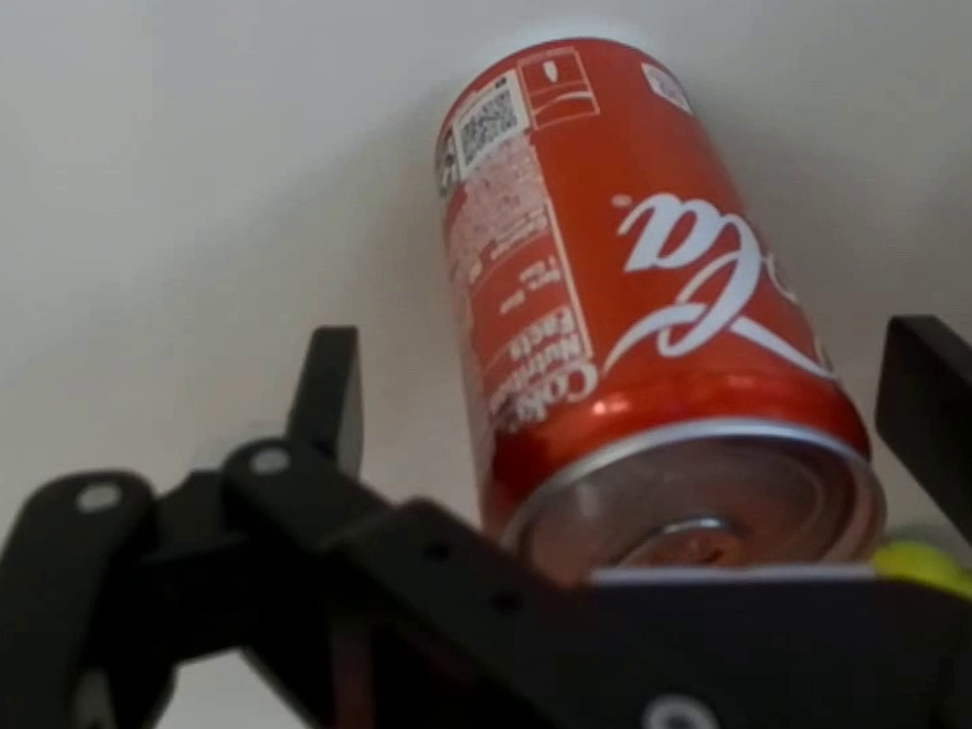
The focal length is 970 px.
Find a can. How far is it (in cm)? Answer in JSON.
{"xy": [668, 430], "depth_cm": 12.4}
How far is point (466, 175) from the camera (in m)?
0.182
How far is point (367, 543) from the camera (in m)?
0.093
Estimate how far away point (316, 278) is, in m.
0.228
